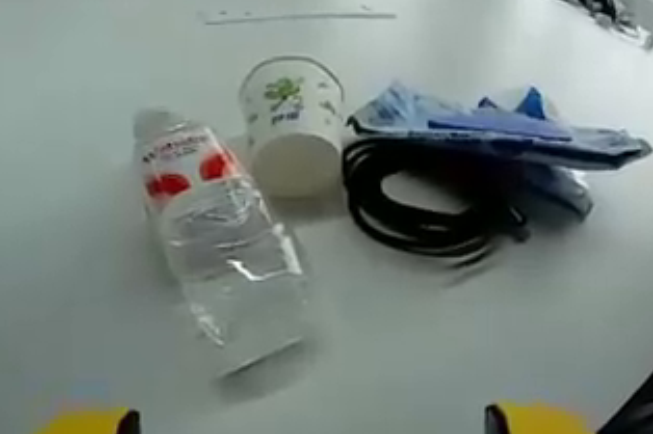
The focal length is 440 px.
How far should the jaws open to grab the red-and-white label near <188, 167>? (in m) 0.043 m
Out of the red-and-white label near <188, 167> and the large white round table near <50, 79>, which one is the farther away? the large white round table
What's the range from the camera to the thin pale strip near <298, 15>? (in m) 0.571 m
